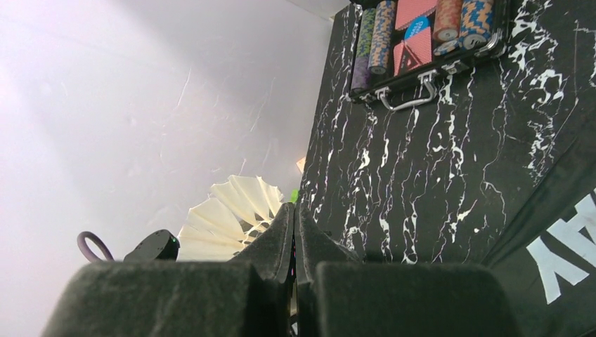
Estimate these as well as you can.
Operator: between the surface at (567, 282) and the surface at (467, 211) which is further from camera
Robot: The surface at (467, 211)
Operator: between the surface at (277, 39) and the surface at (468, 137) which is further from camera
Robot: The surface at (277, 39)
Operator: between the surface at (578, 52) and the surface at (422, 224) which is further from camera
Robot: The surface at (422, 224)
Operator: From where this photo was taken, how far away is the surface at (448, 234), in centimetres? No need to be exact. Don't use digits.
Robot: Forty-one centimetres
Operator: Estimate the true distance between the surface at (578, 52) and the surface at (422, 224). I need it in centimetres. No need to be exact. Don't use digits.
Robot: Twenty-seven centimetres
